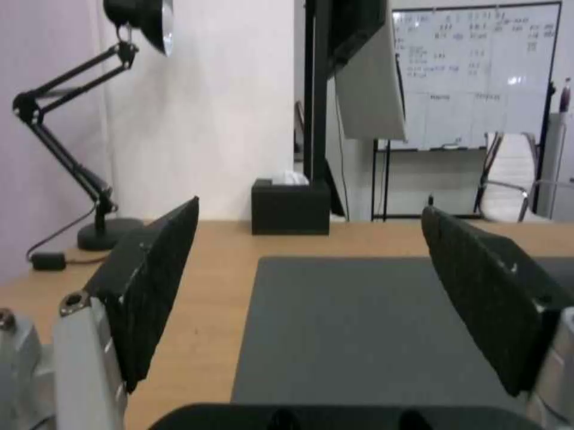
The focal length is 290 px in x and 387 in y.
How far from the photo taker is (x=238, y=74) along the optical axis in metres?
0.80

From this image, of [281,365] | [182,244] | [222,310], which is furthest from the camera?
[222,310]

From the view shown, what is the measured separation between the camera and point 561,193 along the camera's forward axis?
2835 millimetres

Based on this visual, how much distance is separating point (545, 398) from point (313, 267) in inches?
19.78

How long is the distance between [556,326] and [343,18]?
36.81 inches

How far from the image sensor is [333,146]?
118.64 inches

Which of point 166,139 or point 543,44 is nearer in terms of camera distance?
point 166,139

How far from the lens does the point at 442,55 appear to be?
8.944 feet

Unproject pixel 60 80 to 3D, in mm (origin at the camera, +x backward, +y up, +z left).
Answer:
(-625, 222, 493)

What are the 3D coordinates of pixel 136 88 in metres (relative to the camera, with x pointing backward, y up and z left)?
(-0.812, 0.269, 0.424)

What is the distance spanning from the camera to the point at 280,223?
740mm

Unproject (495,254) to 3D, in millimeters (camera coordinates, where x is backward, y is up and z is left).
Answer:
(-86, -9, -63)

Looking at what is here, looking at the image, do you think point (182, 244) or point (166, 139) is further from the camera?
point (166, 139)

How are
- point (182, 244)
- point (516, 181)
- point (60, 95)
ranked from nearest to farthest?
point (182, 244)
point (60, 95)
point (516, 181)

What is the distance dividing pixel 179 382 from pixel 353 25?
2.650 ft

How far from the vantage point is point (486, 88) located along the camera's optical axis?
280.1 cm

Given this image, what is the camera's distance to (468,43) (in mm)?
2714

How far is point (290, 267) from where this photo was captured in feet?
1.87

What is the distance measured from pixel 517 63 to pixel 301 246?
3245 mm

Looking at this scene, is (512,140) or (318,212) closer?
(318,212)

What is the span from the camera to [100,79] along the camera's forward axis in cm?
64.2

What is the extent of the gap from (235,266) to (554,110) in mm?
3761

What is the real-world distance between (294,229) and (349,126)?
4.931 feet
